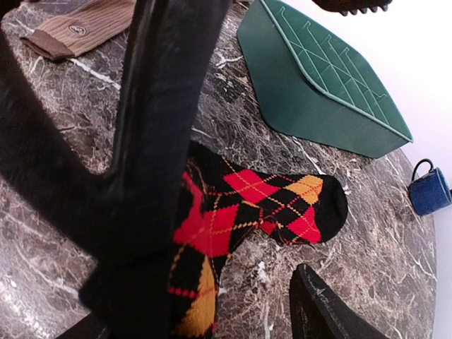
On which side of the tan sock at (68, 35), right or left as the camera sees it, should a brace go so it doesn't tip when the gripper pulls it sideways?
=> right
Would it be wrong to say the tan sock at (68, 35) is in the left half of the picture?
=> no
